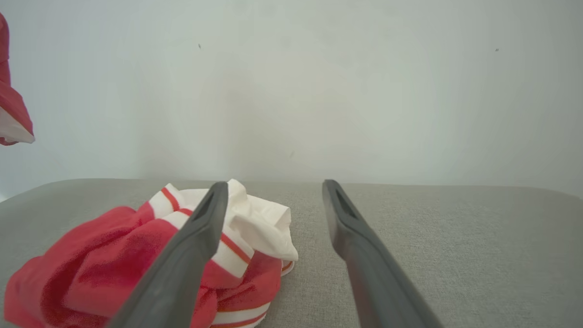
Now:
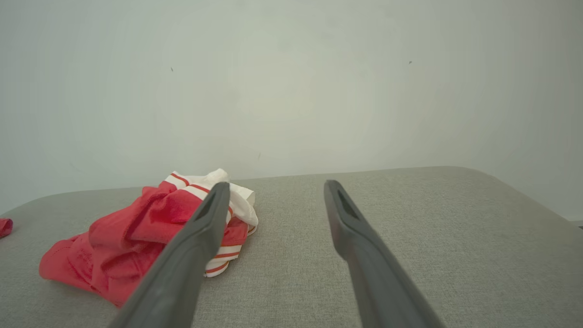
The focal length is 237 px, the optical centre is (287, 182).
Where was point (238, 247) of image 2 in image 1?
[270, 305]
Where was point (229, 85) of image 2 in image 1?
[264, 69]
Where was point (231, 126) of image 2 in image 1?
[263, 117]
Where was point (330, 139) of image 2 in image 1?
[381, 141]
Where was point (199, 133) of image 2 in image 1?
[225, 124]
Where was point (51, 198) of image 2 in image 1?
[59, 186]
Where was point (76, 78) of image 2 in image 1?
[96, 53]
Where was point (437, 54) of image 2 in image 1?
[534, 41]
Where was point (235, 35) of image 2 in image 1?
[276, 6]
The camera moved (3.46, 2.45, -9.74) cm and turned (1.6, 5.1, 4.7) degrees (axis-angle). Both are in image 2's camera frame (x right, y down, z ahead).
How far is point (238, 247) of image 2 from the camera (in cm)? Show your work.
Match in image 1: (270, 305)
Lens distortion: small
With the camera's turn undone = (270, 305) rotated by (-1.6, -5.1, -4.7) degrees = (259, 317)
Disparity in y = 317 - 247 = 70 px
Pixels from centre = 317 - 182 = 135 px
Depth = (focal length · move down - pixels from centre · move ahead) / disparity = (237 · 2.45 - 135 · (-9.74)) / 70 = (580.65 - (-1314.9)) / 70 = 1895.55 / 70 = 27.1 cm
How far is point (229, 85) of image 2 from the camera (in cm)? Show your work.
Match in image 1: (264, 69)
Lens distortion: small
With the camera's turn undone = (264, 69) rotated by (-1.6, -5.1, -4.7) degrees = (234, 79)
Disparity in y = 79 - 85 = -6 px, too small to triangulate
Estimated depth ≈ 59.9 cm
